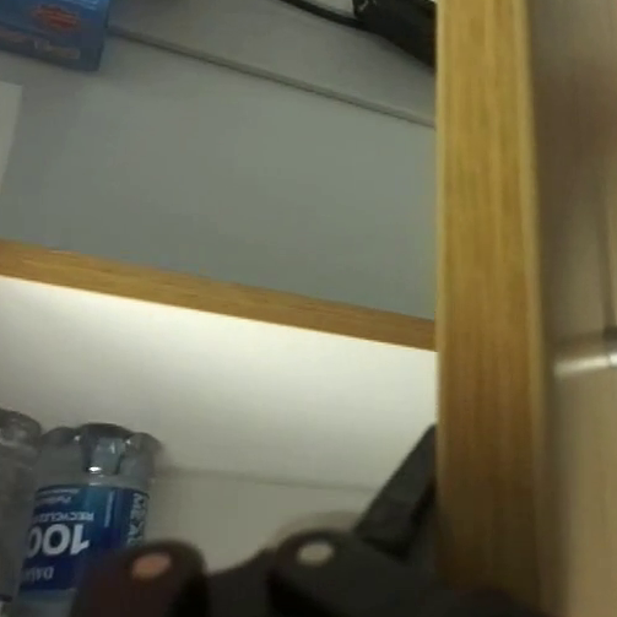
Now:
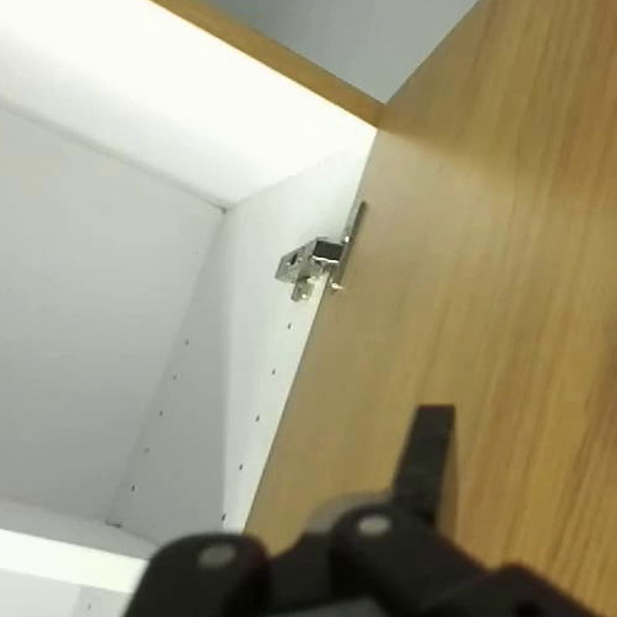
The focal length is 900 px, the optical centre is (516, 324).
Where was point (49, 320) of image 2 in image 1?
out of view
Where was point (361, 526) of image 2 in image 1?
on the gripper
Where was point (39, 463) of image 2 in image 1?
out of view
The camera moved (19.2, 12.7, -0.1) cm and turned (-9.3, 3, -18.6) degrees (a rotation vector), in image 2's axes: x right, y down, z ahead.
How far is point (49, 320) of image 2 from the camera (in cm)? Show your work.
In image 1: out of view, so can't triangulate
Depth by eye ≈ 75.2 cm
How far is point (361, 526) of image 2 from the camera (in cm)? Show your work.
In image 1: it moves with the camera, so can't triangulate
Depth by eye ≈ 11.5 cm
